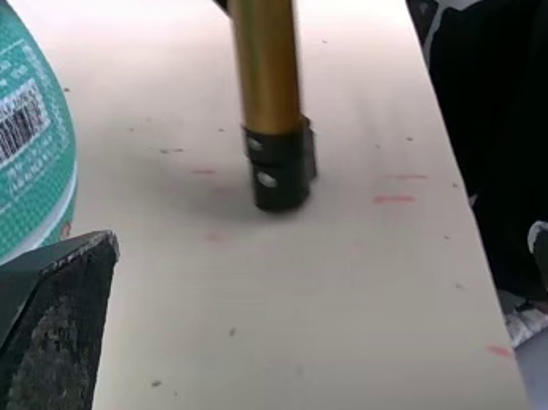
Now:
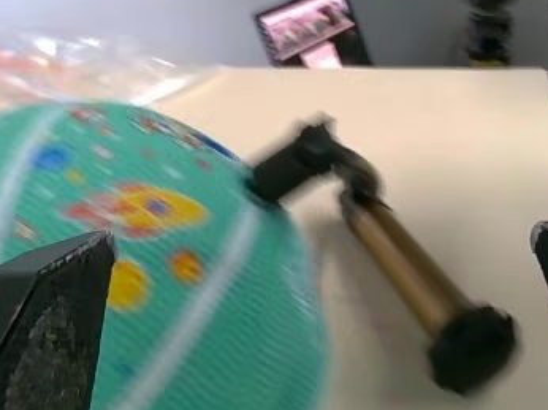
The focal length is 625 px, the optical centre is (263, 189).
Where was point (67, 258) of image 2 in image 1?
on the gripper
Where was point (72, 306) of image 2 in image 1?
on the gripper
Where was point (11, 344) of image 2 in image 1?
on the gripper
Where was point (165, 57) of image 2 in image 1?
out of view
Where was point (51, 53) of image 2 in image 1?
out of view
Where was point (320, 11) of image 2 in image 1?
out of view
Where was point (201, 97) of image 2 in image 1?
out of view
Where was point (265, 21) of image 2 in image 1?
out of view
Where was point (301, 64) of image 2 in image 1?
out of view
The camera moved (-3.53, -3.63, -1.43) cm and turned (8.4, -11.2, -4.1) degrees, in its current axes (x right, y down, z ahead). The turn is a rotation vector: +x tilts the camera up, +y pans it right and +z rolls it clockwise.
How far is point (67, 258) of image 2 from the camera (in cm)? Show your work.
Match in image 1: it moves with the camera, so can't triangulate
Depth by eye ≈ 8.4 cm
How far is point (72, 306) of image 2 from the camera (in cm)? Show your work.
Match in image 1: it moves with the camera, so can't triangulate
Depth by eye ≈ 8.3 cm
